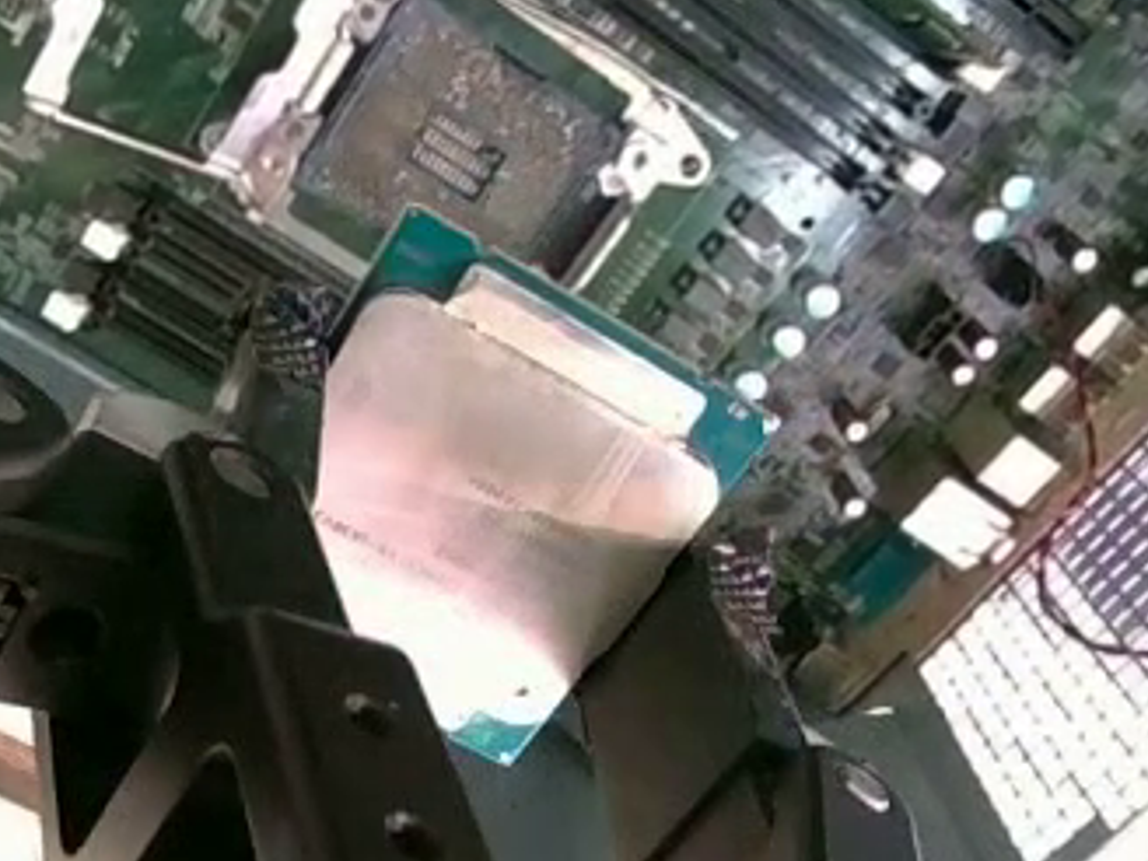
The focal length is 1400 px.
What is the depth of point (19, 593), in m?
0.10
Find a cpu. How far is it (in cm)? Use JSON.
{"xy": [509, 509], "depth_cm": 14.6}
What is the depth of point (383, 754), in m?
0.08
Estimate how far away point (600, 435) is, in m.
0.14
